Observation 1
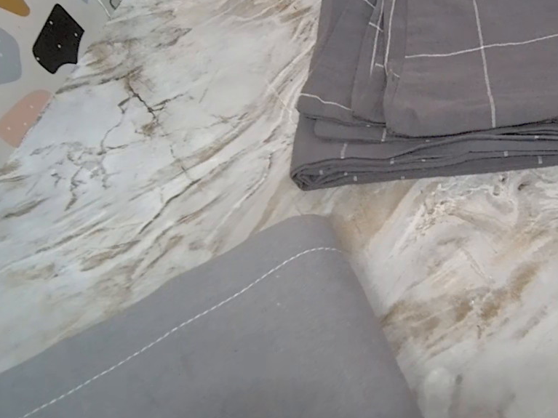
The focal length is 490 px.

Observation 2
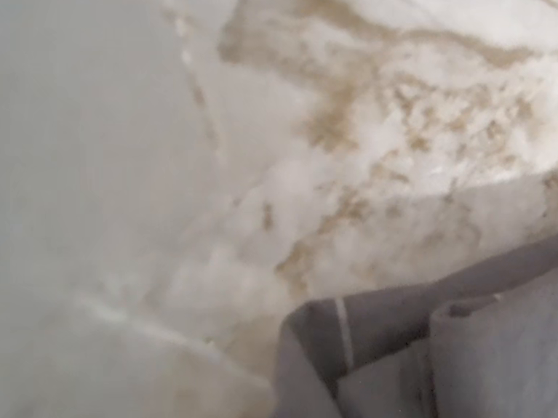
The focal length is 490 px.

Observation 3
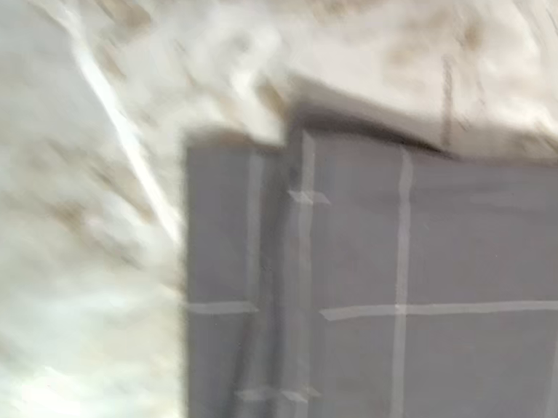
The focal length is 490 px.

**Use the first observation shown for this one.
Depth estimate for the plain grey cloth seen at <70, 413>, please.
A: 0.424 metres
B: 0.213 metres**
B

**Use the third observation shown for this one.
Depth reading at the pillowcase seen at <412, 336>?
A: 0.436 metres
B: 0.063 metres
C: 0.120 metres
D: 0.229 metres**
D

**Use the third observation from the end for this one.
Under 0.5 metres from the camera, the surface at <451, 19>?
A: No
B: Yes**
B

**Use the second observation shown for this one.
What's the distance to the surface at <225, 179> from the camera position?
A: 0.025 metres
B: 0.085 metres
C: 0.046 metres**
B

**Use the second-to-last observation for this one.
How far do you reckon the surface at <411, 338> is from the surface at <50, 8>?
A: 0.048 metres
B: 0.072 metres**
B

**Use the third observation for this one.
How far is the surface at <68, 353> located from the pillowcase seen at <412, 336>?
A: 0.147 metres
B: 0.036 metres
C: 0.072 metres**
A

